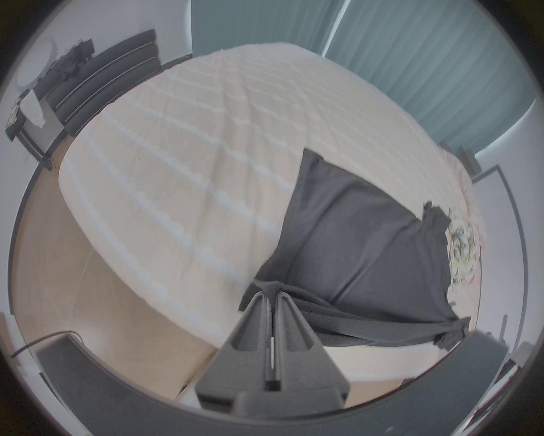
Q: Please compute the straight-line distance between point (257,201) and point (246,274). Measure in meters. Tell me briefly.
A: Measured point to point, point (257,201) and point (246,274) are 0.104 meters apart.
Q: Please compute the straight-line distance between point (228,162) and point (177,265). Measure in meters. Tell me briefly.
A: Measured point to point, point (228,162) and point (177,265) are 0.171 meters apart.
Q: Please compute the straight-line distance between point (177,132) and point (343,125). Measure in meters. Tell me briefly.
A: Measured point to point, point (177,132) and point (343,125) are 0.405 meters apart.
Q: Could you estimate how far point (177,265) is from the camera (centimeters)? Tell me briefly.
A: Point (177,265) has a depth from the camera of 16.5 centimeters.
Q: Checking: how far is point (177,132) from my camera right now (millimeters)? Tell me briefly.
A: The depth of point (177,132) is 229 millimeters.
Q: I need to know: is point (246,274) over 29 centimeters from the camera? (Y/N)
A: N
